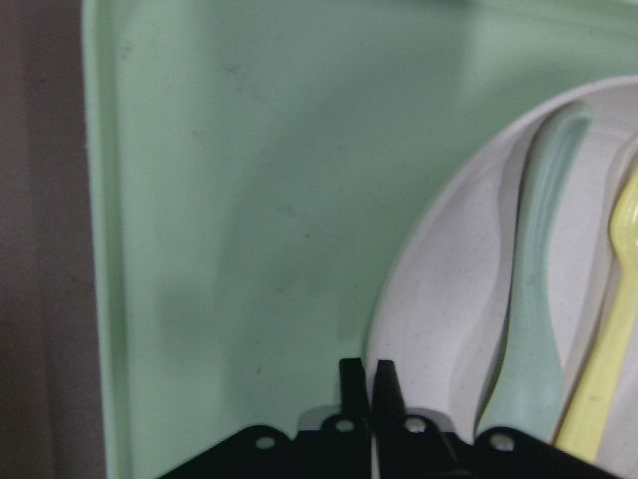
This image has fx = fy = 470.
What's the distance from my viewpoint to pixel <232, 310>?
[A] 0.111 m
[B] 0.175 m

B

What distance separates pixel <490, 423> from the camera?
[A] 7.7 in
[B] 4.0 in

A

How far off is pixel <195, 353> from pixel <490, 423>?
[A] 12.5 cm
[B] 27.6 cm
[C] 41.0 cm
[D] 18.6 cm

A

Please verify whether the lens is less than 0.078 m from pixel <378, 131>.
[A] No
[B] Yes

A

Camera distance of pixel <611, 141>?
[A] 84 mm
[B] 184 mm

B

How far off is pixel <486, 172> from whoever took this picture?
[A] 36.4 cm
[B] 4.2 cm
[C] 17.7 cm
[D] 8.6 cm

C

